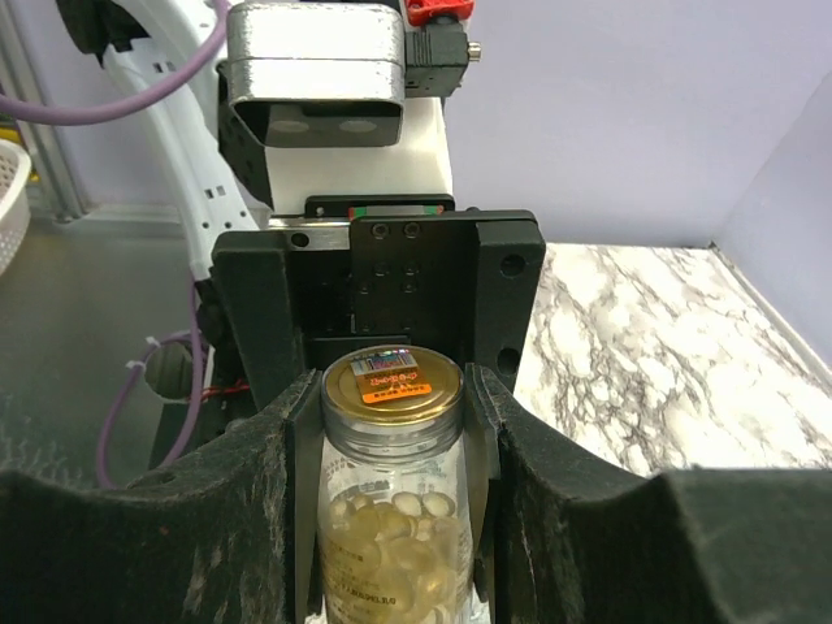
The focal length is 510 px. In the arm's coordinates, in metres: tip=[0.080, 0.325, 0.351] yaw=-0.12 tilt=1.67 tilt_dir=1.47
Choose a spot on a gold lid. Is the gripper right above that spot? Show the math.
Gold lid: pixel (342, 395)
Where the gripper would land: (395, 377)
Error right in the image ≈ -0.015 m
Error up in the image ≈ -0.013 m
Image right, in the arm's axes = (cos(yaw), sin(yaw)) = (cos(-0.12), sin(-0.12)) = (0.993, -0.120)
Image up, in the arm's axes = (-sin(yaw), cos(yaw)) = (0.120, 0.993)
Move = error right * image right + error up * image up = -0.015 * (0.993, -0.120) + (-0.013) * (0.120, 0.993) = (-0.016, -0.011) m
Goal = tip + move = (0.080, 0.325) + (-0.016, -0.011) = (0.064, 0.314) m
Length of the move = sqrt((-0.016)^2 + (-0.011)^2) = 0.019 m
Lined up (within 0.02 m)? 0.019 < 0.02, so yes
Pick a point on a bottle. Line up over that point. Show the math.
Bottle: pixel (394, 523)
Where the gripper would land: (395, 377)
Error right in the image ≈ 0.002 m
Error up in the image ≈ -0.039 m
Image right, in the arm's axes = (cos(yaw), sin(yaw)) = (cos(-0.12), sin(-0.12)) = (0.993, -0.120)
Image up, in the arm's axes = (-sin(yaw), cos(yaw)) = (0.120, 0.993)
Move = error right * image right + error up * image up = 0.002 * (0.993, -0.120) + (-0.039) * (0.120, 0.993) = (-0.003, -0.039) m
Goal = tip + move = (0.080, 0.325) + (-0.003, -0.039) = (0.077, 0.286) m
Length of the move = sqrt((-0.003)^2 + (-0.039)^2) = 0.039 m
Lined up already (within 0.02 m)? 0.039 >= 0.02, so no
